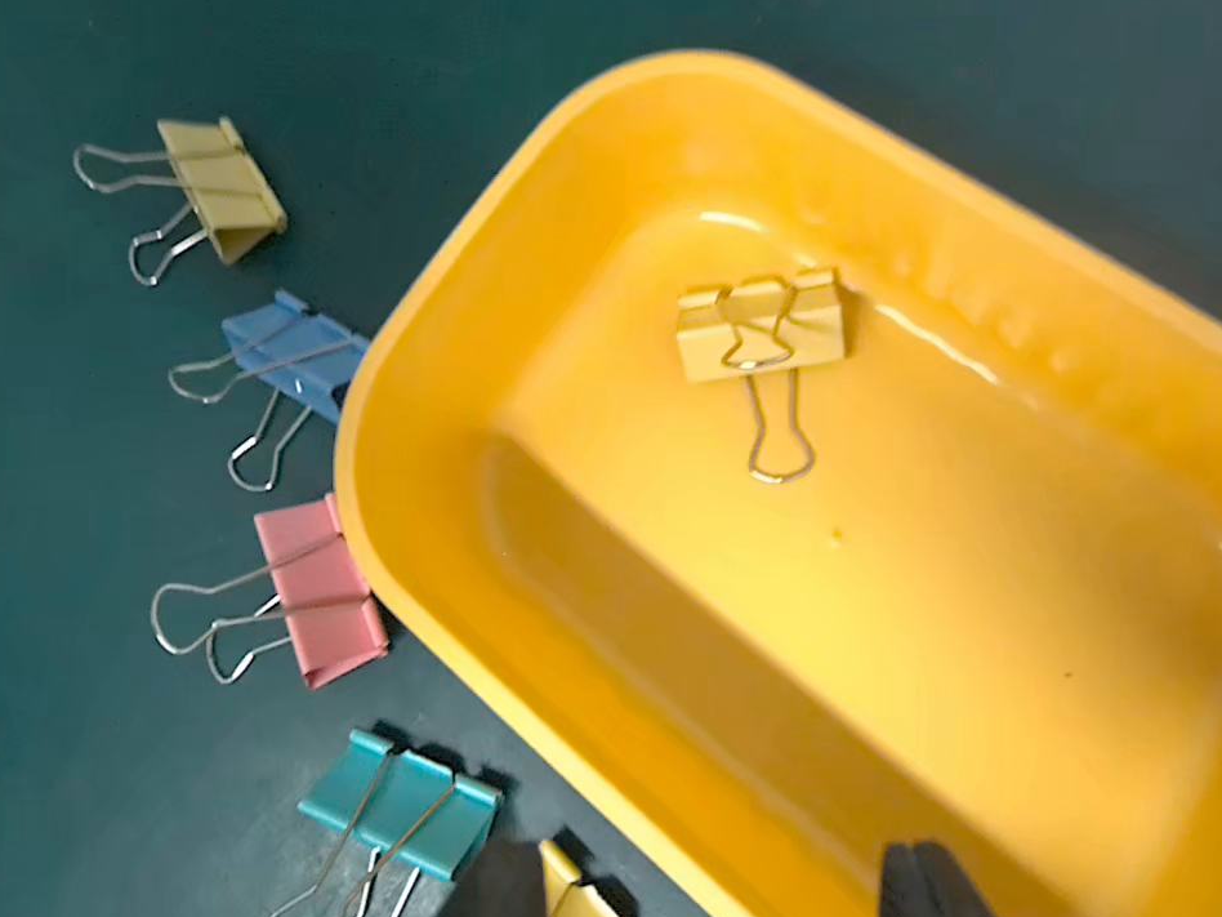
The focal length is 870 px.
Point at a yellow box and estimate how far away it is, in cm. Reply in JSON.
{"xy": [1083, 635], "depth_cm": 24.6}
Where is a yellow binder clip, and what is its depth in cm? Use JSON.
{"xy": [206, 163], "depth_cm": 32.7}
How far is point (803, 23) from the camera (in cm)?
31.9
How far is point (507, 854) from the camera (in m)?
0.09
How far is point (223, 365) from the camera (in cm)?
31.5
